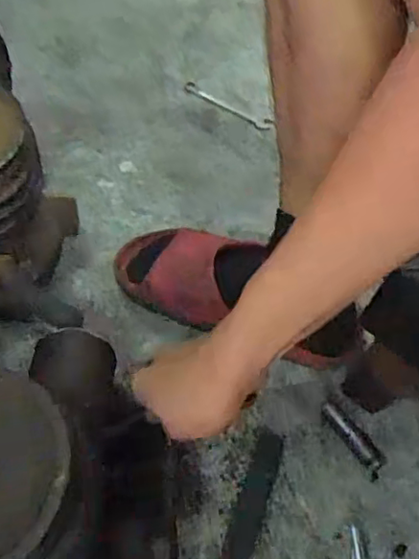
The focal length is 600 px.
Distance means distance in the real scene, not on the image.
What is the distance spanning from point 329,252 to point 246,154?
52.5cm

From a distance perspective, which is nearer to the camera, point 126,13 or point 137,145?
point 137,145

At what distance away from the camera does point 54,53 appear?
0.908 meters

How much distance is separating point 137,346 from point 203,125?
1.182 feet

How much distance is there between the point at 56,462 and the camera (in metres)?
0.375

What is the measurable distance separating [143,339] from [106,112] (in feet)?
1.218

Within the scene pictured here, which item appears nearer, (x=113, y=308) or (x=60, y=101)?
(x=113, y=308)

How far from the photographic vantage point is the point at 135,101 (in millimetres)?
879

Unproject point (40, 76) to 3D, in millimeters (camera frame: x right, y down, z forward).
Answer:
(-247, -297, 882)

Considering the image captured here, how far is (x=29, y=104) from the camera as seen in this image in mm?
853

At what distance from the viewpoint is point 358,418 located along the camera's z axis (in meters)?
0.619

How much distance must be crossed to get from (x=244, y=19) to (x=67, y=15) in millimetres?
283

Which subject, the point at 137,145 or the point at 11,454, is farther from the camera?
the point at 137,145

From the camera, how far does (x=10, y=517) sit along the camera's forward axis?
1.185 feet

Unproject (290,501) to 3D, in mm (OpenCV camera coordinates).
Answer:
(78, 216, 574)

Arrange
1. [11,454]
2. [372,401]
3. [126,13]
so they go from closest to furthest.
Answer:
[11,454]
[372,401]
[126,13]

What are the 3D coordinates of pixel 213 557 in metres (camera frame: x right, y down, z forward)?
(0.004, 0.255, 0.539)

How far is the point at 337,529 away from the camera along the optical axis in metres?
0.558

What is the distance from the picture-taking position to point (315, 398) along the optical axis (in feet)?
2.068

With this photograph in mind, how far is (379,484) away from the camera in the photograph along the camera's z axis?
58.1cm

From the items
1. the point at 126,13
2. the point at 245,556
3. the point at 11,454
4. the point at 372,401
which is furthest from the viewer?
the point at 126,13

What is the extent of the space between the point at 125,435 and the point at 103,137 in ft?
1.537

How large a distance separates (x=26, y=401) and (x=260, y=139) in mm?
546
